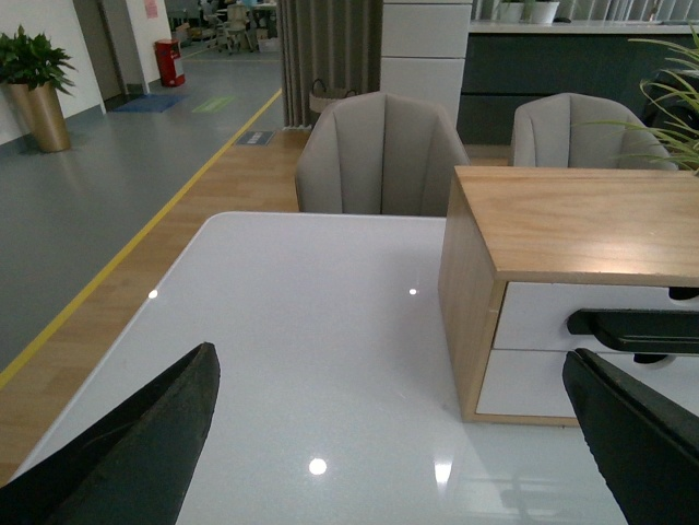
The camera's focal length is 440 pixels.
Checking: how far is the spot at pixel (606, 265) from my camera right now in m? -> approx. 0.382 m
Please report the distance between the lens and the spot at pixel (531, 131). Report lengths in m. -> approx. 1.179 m
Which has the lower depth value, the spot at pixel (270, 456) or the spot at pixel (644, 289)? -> the spot at pixel (644, 289)
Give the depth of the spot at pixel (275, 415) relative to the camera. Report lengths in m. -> approx. 0.510 m
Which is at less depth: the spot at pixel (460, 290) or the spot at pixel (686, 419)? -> the spot at pixel (686, 419)
